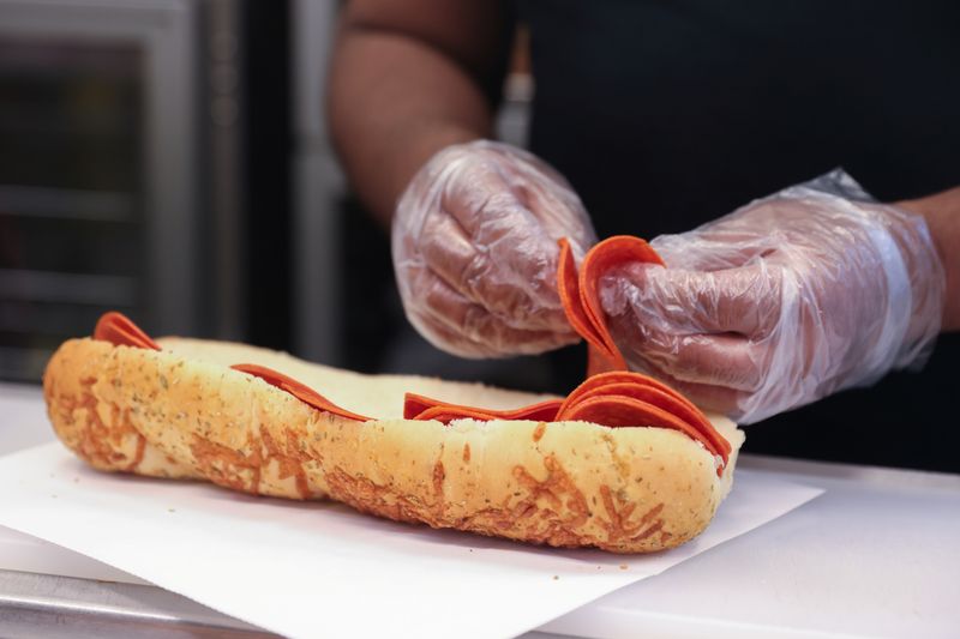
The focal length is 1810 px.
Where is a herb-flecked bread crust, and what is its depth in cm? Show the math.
Position in the image: (379, 453)
Edge pixels: (43, 386), (720, 501)
Size in the image = sqrt((720 - 43)^2 + (501 - 386)^2) = 687 px
True size: about 29.4 cm
Depth = focal length * true size / size in the image = 1810 * 29.4 / 687 = 77.5 cm
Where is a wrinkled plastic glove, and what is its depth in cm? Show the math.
Position in the image: (781, 300)
Edge pixels: (613, 333), (942, 269)
Size in the image = sqrt((942 - 613)^2 + (333 - 269)^2) = 335 px
True size: about 15.0 cm
Depth = focal length * true size / size in the image = 1810 * 15.0 / 335 = 81.0 cm
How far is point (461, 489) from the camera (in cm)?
75.2
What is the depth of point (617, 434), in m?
0.737
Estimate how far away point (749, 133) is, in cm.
103.0
